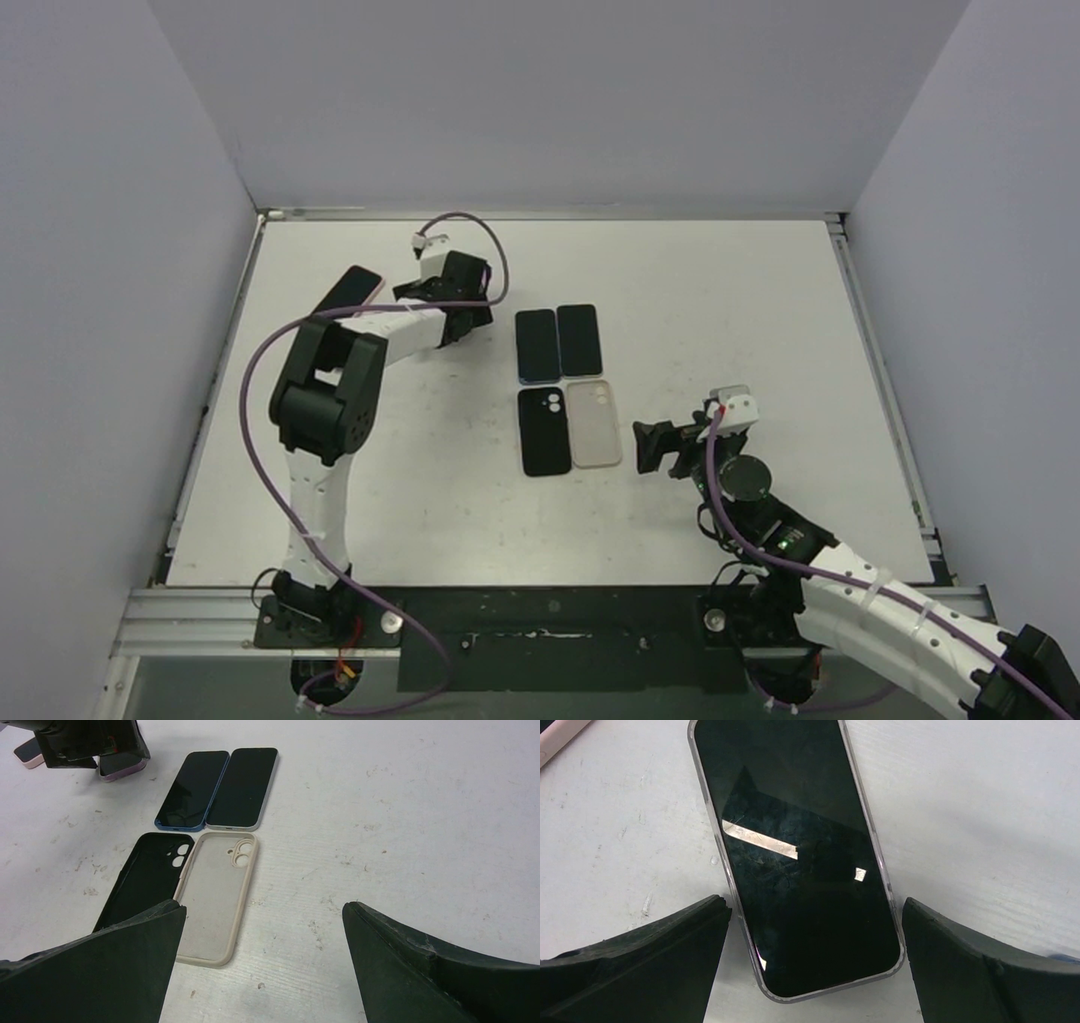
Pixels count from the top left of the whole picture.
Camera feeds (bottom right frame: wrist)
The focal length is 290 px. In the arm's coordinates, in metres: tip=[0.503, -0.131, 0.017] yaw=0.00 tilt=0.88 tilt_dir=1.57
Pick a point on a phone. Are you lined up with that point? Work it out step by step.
Phone: pixel (797, 848)
Where the gripper would land if lowered straight down: (812, 902)
Gap right in the image ≈ -0.007 m
Gap up in the image ≈ 0.027 m
Image right, in the arm's axes = (cos(yaw), sin(yaw)) = (cos(0.00), sin(0.00)) = (1.000, 0.000)
Image up, in the arm's axes = (-sin(yaw), cos(yaw)) = (0.000, 1.000)
Move = gap right × image right + gap up × image up = -0.007 × (1.000, 0.000) + 0.027 × (0.000, 1.000) = (-0.007, 0.027) m
Target = tip + move = (0.503, -0.131) + (-0.007, 0.027) = (0.496, -0.104) m
Distance to move = √((-0.007)² + 0.027²) = 0.028 m
Lined up (within 0.02 m)? 0.028 ≥ 0.02, so no
